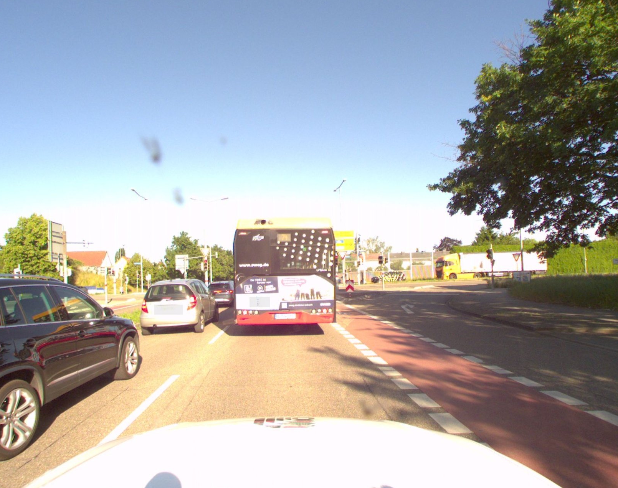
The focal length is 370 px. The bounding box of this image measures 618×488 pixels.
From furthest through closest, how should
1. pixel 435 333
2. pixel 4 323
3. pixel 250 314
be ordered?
pixel 435 333, pixel 250 314, pixel 4 323

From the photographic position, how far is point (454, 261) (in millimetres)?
56644

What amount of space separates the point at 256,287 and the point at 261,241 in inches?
44.4

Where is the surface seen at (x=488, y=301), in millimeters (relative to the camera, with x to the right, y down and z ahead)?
(8294, 2711, 17985)

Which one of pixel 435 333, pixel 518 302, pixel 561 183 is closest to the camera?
pixel 435 333

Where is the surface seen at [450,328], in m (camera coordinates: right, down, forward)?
(3.97, 2.40, 10.81)

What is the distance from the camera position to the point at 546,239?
1713cm

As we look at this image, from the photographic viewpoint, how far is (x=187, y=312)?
10107 mm

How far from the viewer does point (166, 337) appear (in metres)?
9.82

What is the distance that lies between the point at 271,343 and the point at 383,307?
10.4m

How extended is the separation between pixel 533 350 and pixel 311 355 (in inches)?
179

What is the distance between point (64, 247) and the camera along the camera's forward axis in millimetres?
30934

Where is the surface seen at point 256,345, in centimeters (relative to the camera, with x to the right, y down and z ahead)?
(-119, 225, 814)

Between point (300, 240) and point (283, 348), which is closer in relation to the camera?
point (283, 348)

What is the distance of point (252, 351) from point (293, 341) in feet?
5.04

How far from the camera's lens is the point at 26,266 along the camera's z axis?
51539mm

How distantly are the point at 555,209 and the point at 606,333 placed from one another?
35.7 feet

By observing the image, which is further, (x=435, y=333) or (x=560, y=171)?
(x=560, y=171)

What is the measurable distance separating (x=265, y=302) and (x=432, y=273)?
62.1m

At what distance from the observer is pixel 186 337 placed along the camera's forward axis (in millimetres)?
9584

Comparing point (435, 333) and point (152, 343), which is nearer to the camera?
point (152, 343)

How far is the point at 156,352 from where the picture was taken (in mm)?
7629

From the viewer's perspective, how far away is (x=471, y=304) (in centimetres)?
1734
